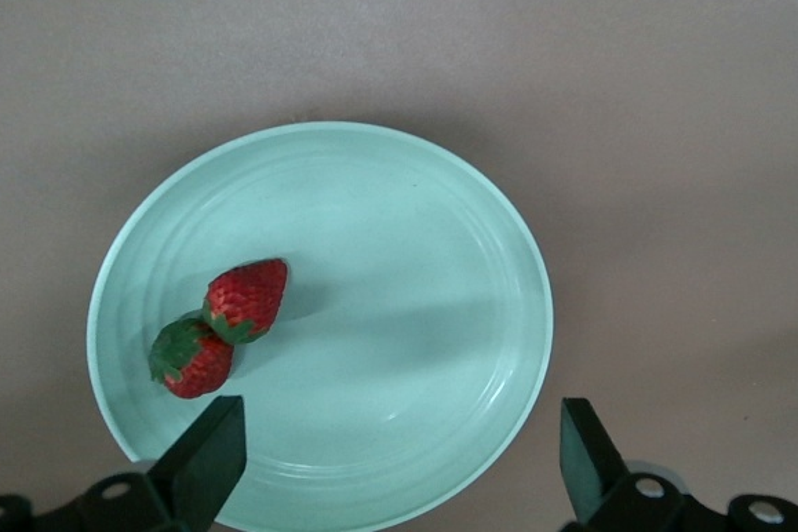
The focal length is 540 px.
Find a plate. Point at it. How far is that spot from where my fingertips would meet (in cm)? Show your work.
Where the fingertips would meet: pixel (404, 409), depth ≈ 16.4 cm
Plate: pixel (448, 217), depth ≈ 24.7 cm
Ahead = object depth − fingertip depth = 24.7 − 16.4 = 8.3 cm
Right of the fingertips ≈ 1.5 cm
Down from the fingertips ≈ -5.8 cm
Straight-line distance = √(ahead² + right² + down²) = √(8.3² + 1.5² + (-5.8)²) = 10.2 cm
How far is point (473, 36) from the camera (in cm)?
24.1
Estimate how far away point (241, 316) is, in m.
0.216
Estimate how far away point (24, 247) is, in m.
0.224
